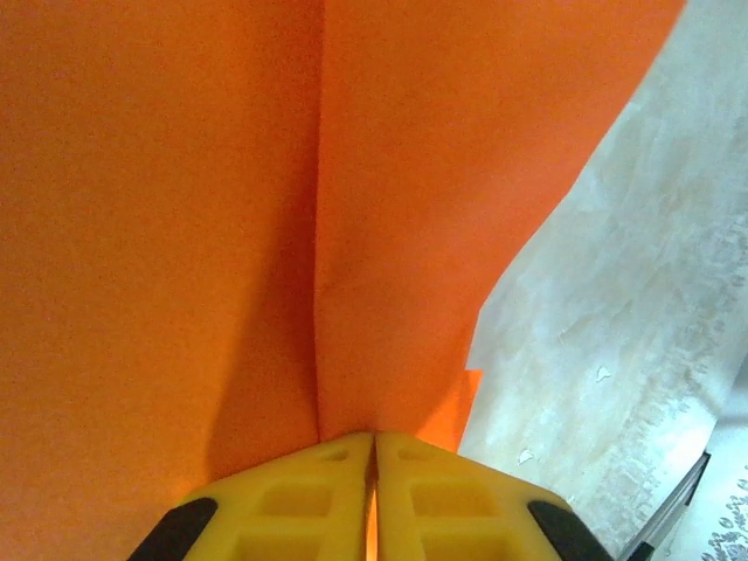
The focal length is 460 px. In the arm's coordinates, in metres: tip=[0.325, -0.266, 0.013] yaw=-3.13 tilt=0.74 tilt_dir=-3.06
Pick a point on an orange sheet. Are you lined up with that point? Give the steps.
Orange sheet: pixel (188, 265)
Going straight down, the gripper lands at: (367, 449)
Offset right in the image ~ -0.029 m
Offset up in the image ~ 0.047 m
Image right, in the arm's axes = (cos(yaw), sin(yaw)) = (cos(-3.13), sin(-3.13)) = (-1.000, -0.012)
Image up, in the arm's axes = (-sin(yaw), cos(yaw)) = (0.012, -1.000)
Move = offset right * image right + offset up * image up = -0.029 * (-1.000, -0.012) + 0.047 * (0.012, -1.000) = (0.030, -0.047) m
New position = tip + move = (0.325, -0.266) + (0.030, -0.047) = (0.355, -0.313) m
Distance to move = sqrt(0.030**2 + (-0.047)**2) = 0.056 m
Lined up (within 0.02 m)? 0.056 >= 0.02, so no
